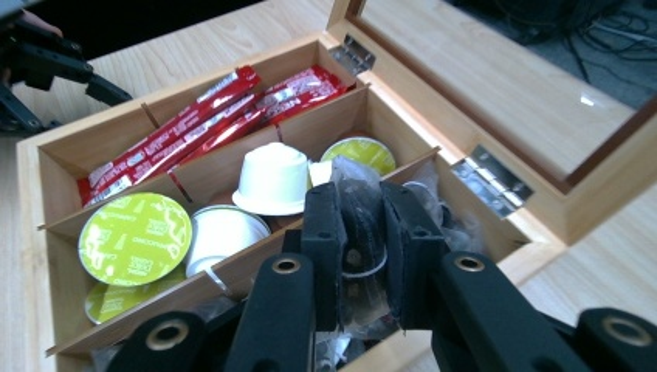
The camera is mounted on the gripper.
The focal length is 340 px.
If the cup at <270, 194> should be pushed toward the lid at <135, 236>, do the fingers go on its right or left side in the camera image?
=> Right.
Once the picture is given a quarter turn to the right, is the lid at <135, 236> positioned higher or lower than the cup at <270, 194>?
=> Higher.
